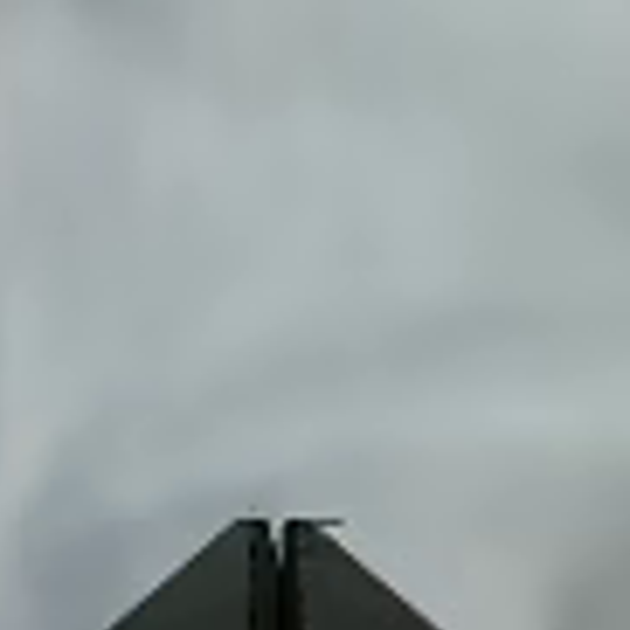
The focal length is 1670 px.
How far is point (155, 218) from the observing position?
32.7 cm

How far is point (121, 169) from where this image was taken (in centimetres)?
31.5

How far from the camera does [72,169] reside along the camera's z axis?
0.301m

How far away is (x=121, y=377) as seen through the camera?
32.7 centimetres

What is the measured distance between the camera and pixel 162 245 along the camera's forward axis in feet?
1.089

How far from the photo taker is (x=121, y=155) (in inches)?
12.37

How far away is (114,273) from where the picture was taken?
1.043ft

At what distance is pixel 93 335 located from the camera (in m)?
0.315

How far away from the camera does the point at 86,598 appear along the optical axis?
0.329 metres
